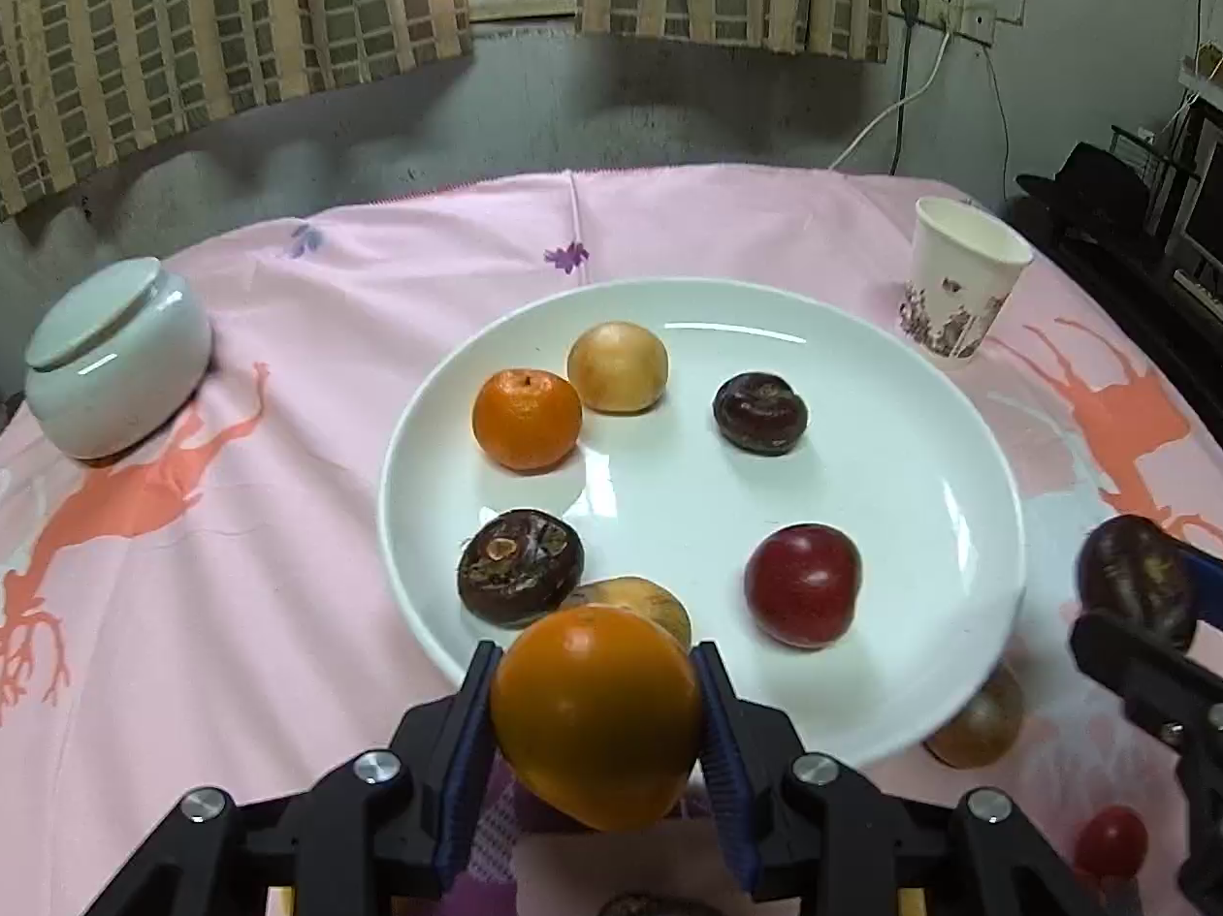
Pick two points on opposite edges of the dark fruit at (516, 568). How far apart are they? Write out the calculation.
Real span ≈ 4.2 cm
Edges: (477, 614), (559, 520)
Apparent span = sqrt((559 - 477)^2 + (614 - 520)^2) = 125 px
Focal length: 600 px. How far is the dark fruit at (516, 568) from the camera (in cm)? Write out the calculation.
Distance = focal length * real span / apparent span = 600 * 4.2 / 125 = 20.2 cm
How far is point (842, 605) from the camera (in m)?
0.17
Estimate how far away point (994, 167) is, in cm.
85.3
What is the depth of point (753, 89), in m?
0.78
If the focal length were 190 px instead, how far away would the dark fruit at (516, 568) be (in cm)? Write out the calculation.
Distance = focal length * real span / apparent span = 190 * 4.2 / 125 = 6.4 cm
